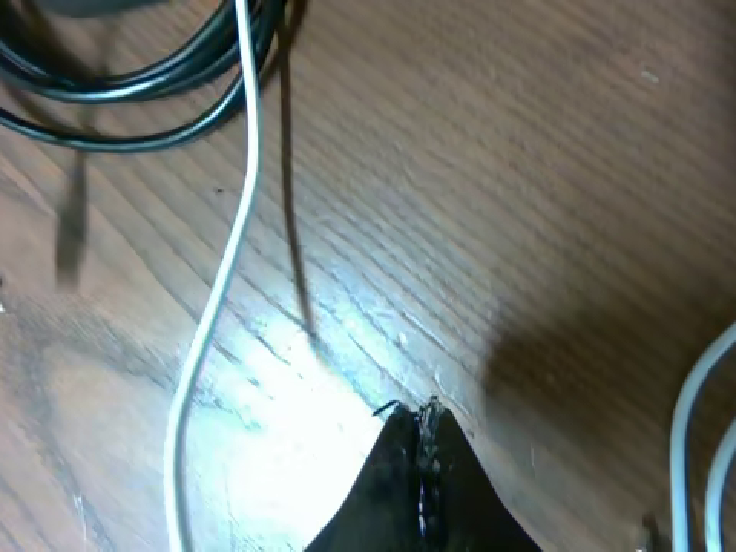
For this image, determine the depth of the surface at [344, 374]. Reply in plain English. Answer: That's 13.5 centimeters.
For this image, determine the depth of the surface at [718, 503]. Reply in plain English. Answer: That's 10.9 centimeters.
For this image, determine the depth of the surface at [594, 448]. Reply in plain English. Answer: That's 11.6 centimeters.
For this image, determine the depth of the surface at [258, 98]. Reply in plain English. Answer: That's 14.0 centimeters.
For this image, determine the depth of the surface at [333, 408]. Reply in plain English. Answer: That's 13.6 centimeters.
